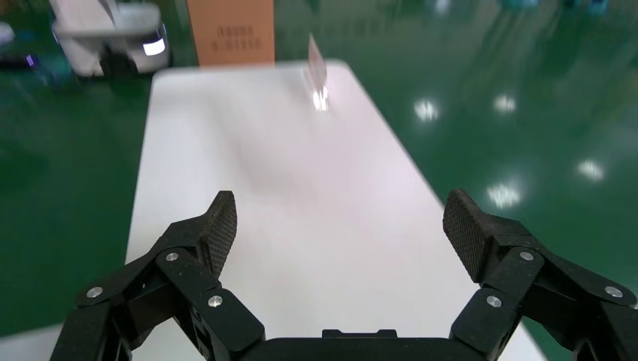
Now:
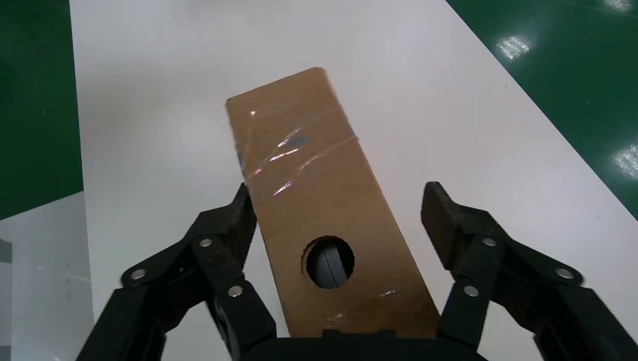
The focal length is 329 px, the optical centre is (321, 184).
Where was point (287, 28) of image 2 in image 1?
[319, 215]
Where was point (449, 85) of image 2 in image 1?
[457, 293]
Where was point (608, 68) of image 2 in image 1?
[596, 241]
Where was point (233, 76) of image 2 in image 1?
[269, 255]
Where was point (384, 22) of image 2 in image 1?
[402, 222]
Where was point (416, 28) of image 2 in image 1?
[429, 233]
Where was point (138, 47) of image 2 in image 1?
[191, 212]
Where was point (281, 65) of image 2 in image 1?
[312, 251]
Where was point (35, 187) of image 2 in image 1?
[37, 289]
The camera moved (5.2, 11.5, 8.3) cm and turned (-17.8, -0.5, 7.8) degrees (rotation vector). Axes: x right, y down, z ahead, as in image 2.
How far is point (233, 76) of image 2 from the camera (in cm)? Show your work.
In image 1: (269, 255)
Lens distortion: small
Corrected for the turn = (269, 255) rotated by (17.8, 0.5, -7.8) degrees = (276, 158)
Disparity in y = 158 - 76 = 82 px
Pixels from centre = 158 - 184 = -26 px
Depth = (focal length · move down - pixels from centre · move ahead) / disparity = (329 · 11.5 - (-26) · 8.3) / 82 = (3783.5 - (-215.8)) / 82 = 3999.3 / 82 = 48.8 cm
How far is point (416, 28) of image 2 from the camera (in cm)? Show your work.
In image 1: (429, 233)
Lens distortion: small
Corrected for the turn = (429, 233) rotated by (17.8, 0.5, -7.8) degrees = (432, 115)
Disparity in y = 115 - 28 = 87 px
Pixels from centre = 115 - 184 = -69 px
Depth = (focal length · move down - pixels from centre · move ahead) / disparity = (329 · 11.5 - (-69) · 8.3) / 87 = (3783.5 - (-572.7)) / 87 = 4356.2 / 87 = 50.1 cm
